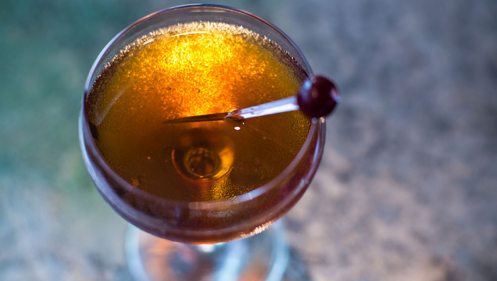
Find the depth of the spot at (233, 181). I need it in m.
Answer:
0.303 metres
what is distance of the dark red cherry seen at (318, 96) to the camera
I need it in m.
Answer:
0.255 metres
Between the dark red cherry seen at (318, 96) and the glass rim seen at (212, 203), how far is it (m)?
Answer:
0.064 metres
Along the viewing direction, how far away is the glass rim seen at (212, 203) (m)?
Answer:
0.284 metres
